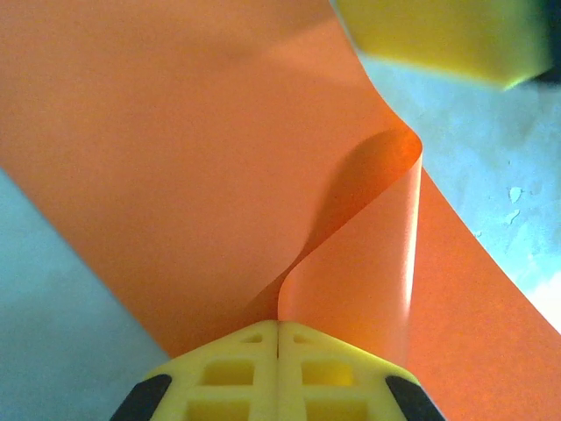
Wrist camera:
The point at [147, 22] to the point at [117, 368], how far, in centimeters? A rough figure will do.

~8 cm.

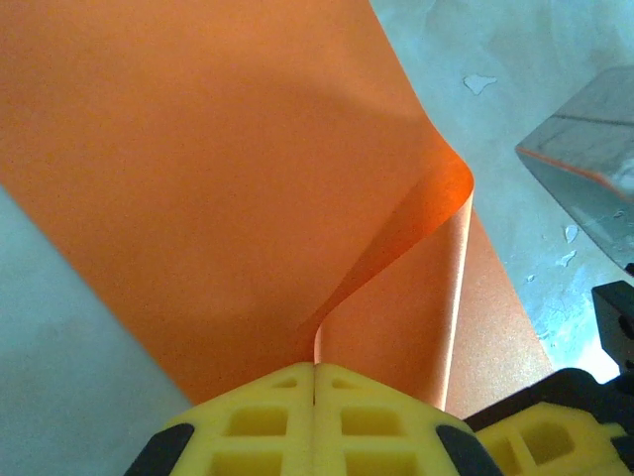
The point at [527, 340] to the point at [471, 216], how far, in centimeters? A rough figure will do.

~5 cm.

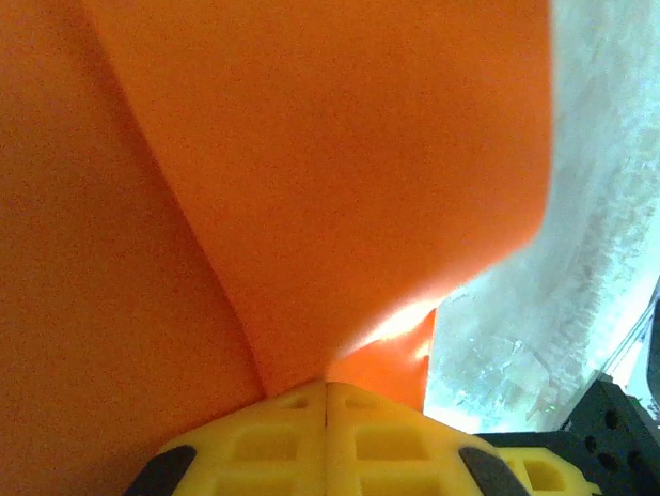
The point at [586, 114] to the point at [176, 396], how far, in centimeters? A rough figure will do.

~17 cm.

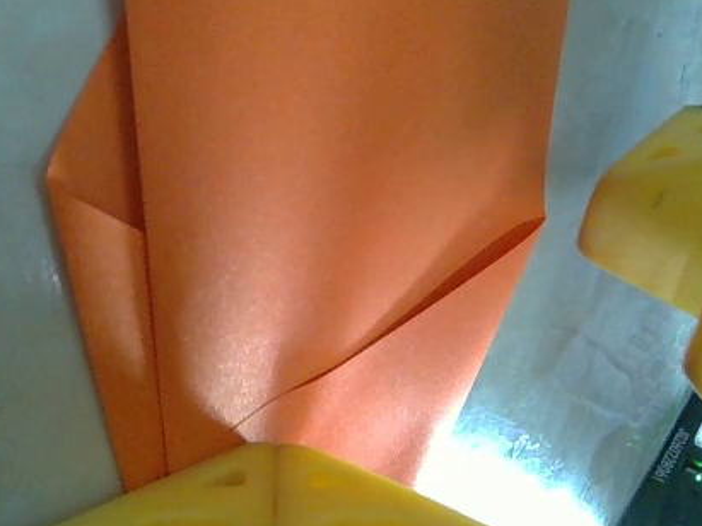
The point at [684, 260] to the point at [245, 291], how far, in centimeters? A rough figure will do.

~8 cm.

